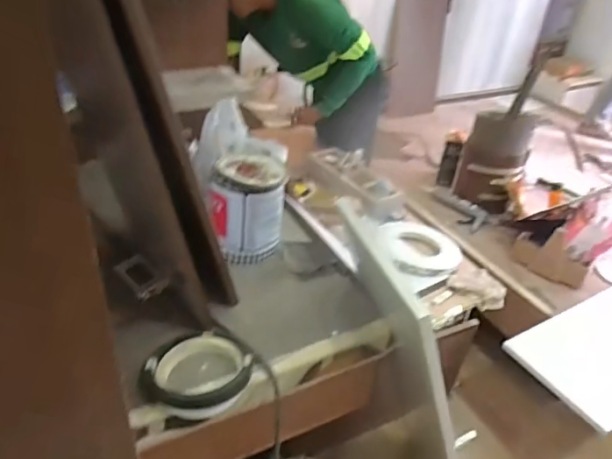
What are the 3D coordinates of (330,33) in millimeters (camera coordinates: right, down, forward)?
(90, -707, 1792)

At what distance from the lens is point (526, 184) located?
8.225 feet

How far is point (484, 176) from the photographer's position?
220.9 centimetres

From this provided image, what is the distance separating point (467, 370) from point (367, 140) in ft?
3.569

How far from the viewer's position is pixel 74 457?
2.425 ft

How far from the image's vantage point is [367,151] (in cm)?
214.7

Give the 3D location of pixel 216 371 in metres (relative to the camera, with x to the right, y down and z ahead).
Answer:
(-0.163, 0.259, 0.903)

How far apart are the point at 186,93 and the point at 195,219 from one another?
733 mm

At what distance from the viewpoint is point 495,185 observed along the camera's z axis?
214.7 cm

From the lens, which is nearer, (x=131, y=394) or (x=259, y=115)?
(x=131, y=394)

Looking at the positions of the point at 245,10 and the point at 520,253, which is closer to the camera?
the point at 245,10

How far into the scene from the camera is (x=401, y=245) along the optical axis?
1.640m

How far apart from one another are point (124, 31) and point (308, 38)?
1.301m

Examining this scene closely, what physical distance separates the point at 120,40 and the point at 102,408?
504mm

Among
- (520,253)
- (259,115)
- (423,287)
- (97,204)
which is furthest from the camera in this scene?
(259,115)

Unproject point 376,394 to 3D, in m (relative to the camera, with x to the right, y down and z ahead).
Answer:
(0.236, 0.553, 1.661)

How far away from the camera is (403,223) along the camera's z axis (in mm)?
1647

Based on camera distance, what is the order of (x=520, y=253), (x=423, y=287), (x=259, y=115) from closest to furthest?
(x=423, y=287) → (x=520, y=253) → (x=259, y=115)

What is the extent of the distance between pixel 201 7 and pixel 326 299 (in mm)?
863

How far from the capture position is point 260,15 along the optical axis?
1.760 metres

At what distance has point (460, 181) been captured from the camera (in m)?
2.303

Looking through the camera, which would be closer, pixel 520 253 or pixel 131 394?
pixel 131 394

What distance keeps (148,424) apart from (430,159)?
2334mm
